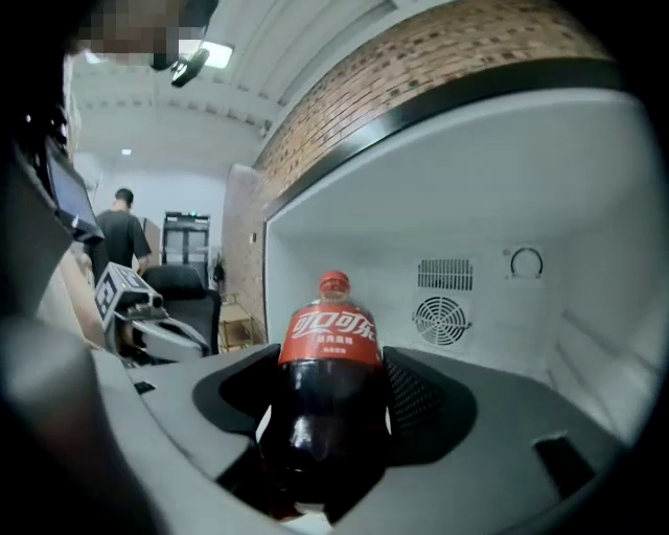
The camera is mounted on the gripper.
Query: Is the round fan grille at pixel column 441, row 319 more in the foreground than the dark plastic cola bottle at pixel column 326, row 361?
Result: no
Query: I need to know: is the spot at pixel column 234, row 159 nearer the camera than the spot at pixel column 408, row 373 is?
Result: no
Query: If I'm looking through this camera, how far away is the spot at pixel column 271, row 130? In centimeters, please. Number only.
Result: 128.3
Query: Need depth of the spot at pixel column 397, row 251 from the camera. In centimeters, please. Number only.
Result: 28.0
Query: What's the z-distance of the spot at pixel column 319, row 356 from the camera? In centimeters, please. Number only.
Result: 8.3
Query: what's the real distance the spot at pixel column 397, row 251 to the spot at pixel column 271, row 130
In centimeters, please. Number only.
Result: 190.5
